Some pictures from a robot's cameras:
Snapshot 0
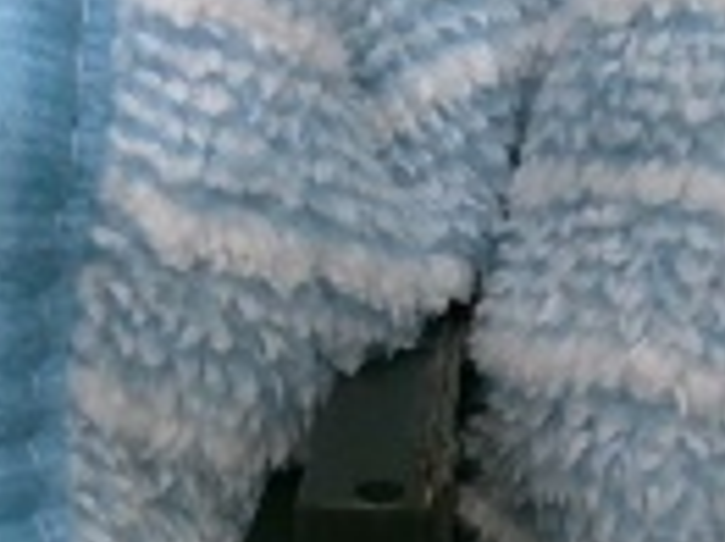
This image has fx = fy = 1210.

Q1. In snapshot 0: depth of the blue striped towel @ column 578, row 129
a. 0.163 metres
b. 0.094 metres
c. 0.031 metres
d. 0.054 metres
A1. b

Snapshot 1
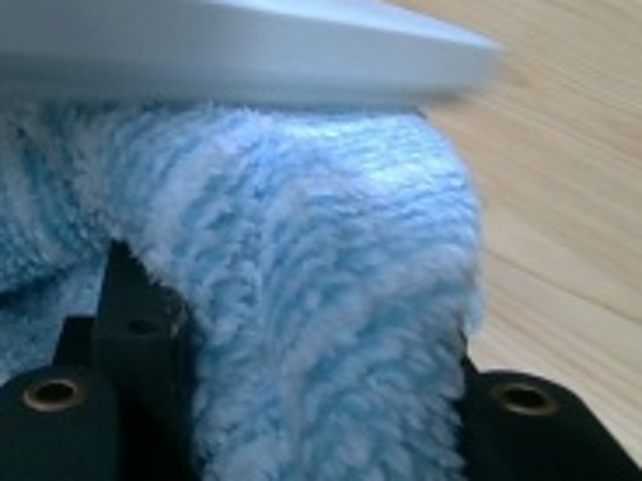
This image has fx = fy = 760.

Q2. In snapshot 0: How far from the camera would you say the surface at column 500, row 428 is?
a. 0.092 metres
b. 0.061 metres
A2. a

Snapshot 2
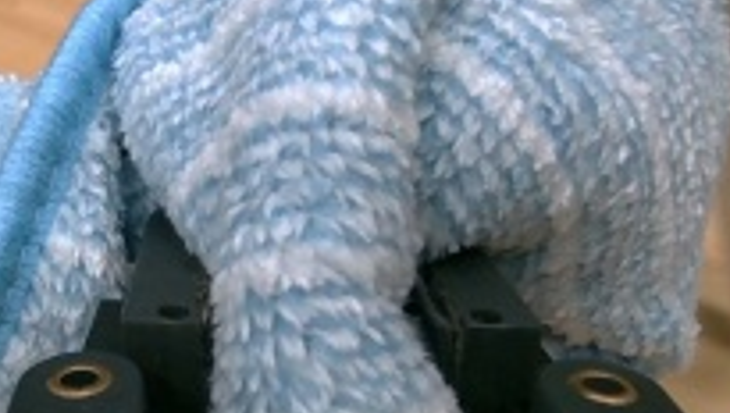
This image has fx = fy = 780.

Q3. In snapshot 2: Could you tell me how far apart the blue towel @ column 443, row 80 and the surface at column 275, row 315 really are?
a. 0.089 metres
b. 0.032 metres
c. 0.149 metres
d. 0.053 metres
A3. b

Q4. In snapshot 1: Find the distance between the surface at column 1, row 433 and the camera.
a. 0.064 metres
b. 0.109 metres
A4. a

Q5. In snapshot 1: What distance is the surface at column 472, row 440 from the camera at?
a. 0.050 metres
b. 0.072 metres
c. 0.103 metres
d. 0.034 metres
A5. b

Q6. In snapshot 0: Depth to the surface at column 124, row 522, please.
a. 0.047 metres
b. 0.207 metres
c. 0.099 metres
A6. c

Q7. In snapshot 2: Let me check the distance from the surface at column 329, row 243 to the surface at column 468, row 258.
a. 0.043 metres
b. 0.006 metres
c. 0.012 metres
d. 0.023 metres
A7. d

